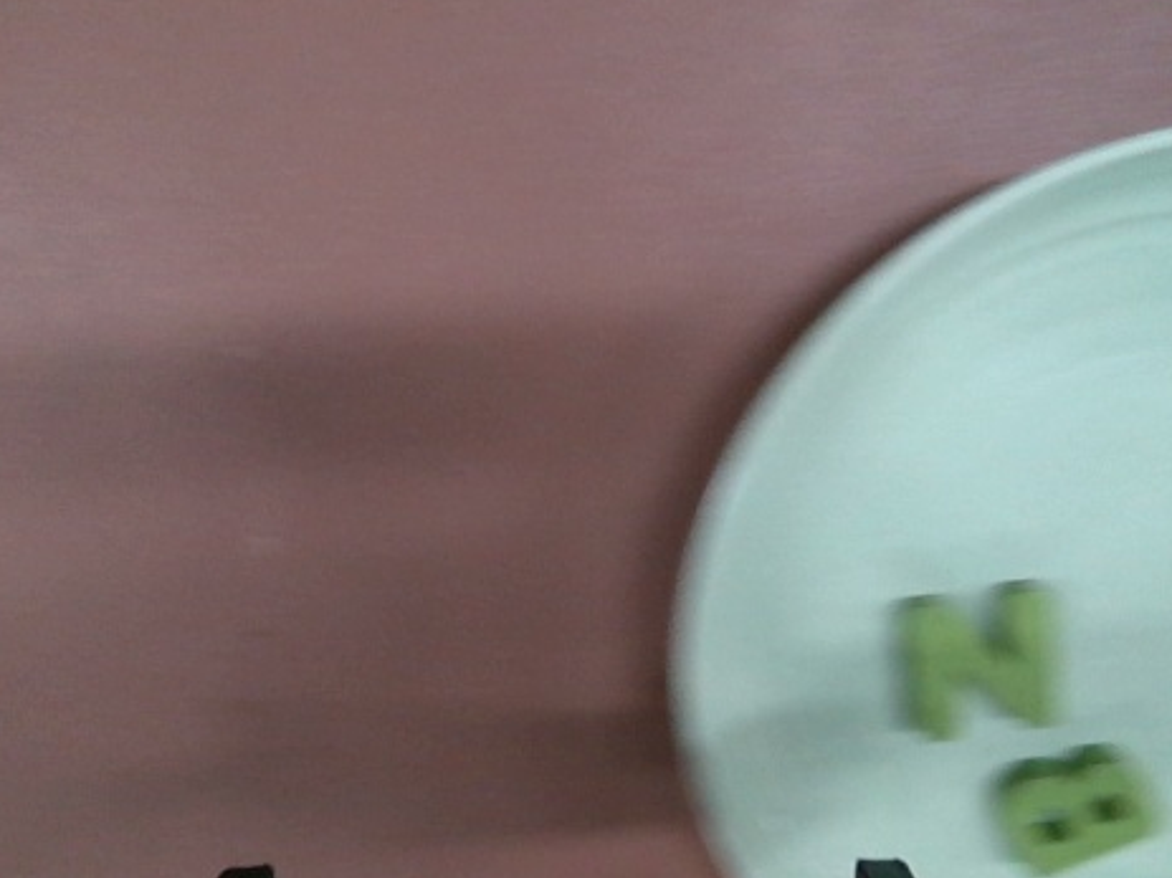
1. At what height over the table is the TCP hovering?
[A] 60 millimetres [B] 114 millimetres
A
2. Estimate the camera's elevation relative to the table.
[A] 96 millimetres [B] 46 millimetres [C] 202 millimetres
C
